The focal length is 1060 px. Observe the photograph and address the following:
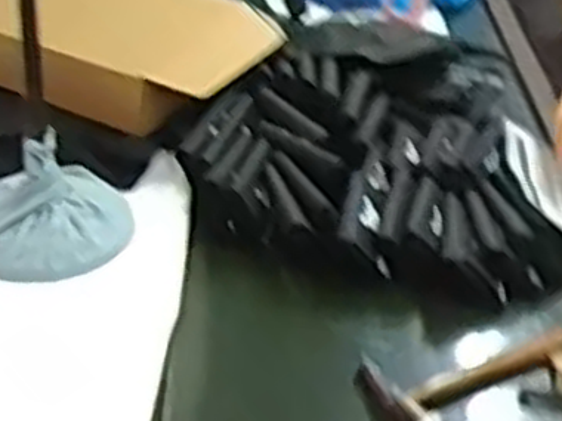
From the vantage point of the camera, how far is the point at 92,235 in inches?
46.77

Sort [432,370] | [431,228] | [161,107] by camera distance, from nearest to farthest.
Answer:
[432,370], [431,228], [161,107]

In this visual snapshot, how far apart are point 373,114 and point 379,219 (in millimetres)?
209

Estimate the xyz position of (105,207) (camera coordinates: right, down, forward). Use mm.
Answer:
(-206, -4, 1236)

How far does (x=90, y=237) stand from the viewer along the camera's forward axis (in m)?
1.186

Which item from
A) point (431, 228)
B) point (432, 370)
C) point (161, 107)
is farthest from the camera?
point (161, 107)

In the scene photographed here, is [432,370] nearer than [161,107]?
Yes

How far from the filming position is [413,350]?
108.4cm

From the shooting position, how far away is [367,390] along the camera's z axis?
105.1cm

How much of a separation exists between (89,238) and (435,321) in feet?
1.291

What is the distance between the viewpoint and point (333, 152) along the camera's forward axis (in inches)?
51.39

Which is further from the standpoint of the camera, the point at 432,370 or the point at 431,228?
the point at 431,228

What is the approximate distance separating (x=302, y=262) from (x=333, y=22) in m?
0.571

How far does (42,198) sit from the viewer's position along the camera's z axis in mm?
1176

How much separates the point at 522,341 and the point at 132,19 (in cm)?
63.5

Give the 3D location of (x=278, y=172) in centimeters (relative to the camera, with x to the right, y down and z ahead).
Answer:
(-0.4, -4.6, 128.5)

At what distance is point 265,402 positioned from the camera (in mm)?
1041

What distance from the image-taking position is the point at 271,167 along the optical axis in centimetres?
128.6

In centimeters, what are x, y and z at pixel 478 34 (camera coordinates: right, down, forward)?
(34.6, -31.0, 196.7)

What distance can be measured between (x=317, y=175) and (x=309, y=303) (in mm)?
166

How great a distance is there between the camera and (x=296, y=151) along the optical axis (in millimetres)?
1310

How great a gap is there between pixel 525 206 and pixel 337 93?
31.4 centimetres
